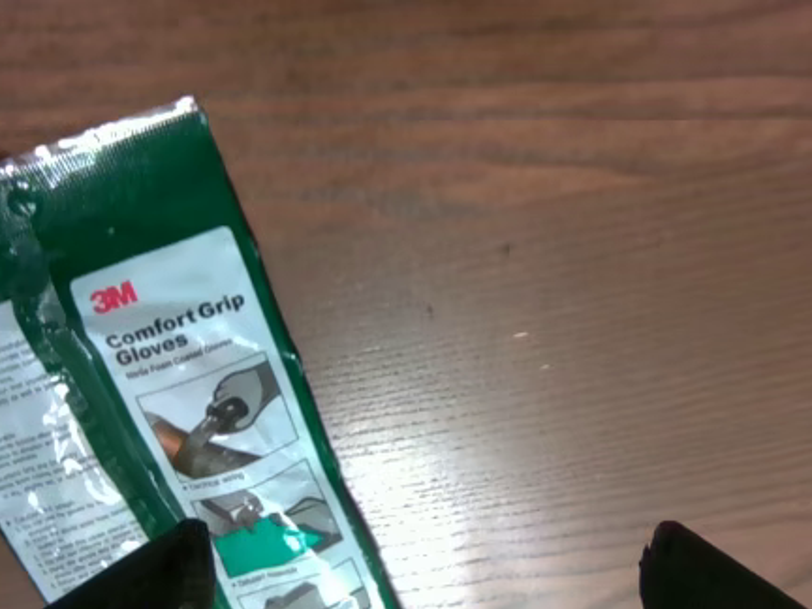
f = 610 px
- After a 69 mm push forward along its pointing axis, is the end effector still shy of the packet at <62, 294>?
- Yes.
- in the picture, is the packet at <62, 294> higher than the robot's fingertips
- Yes.
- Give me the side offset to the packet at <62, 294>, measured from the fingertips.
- Estimate: 12.9 cm left.
